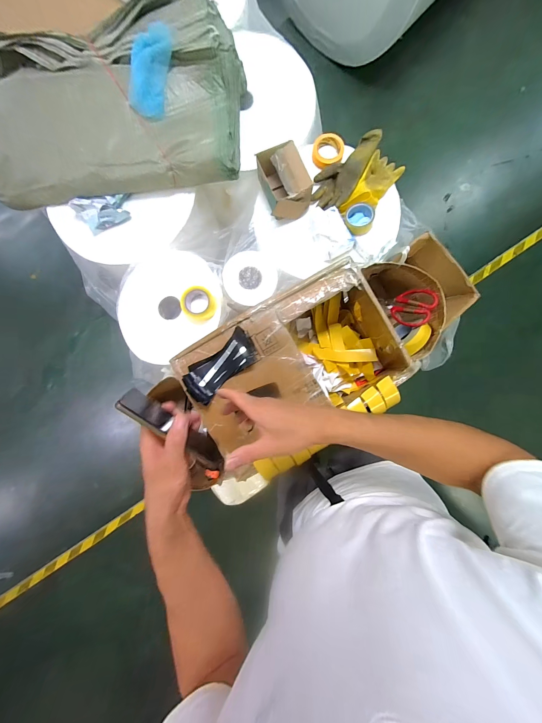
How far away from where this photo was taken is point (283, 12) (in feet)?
4.967

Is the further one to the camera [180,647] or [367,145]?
[367,145]

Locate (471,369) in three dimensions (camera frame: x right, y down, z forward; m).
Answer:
(1.091, 0.045, 1.463)

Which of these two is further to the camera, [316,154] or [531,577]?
[316,154]

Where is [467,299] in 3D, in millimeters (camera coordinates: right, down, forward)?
(813, -255, 1116)

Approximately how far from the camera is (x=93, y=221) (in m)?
0.945

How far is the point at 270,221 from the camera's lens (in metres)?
0.947

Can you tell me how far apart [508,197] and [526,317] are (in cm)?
65.7

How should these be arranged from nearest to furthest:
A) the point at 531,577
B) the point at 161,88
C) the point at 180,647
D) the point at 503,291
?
the point at 531,577 < the point at 180,647 < the point at 161,88 < the point at 503,291

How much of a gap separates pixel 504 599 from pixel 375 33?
6.947ft

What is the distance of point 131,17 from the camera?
0.871 meters

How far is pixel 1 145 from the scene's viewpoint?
3.057 feet

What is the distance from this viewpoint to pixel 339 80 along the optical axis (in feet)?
5.092

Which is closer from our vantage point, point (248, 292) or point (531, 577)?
point (531, 577)

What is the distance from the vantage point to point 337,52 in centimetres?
148.5

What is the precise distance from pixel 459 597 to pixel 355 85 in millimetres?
2240

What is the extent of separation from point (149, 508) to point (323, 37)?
7.605ft

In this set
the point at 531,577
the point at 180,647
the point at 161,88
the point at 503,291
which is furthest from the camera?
the point at 503,291

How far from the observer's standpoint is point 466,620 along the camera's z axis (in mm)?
186

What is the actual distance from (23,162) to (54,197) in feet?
0.425

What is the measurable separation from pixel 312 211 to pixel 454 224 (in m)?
1.079

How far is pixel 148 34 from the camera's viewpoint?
83.1 centimetres

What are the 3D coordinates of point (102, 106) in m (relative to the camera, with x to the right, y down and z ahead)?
(-0.553, -0.838, 0.886)
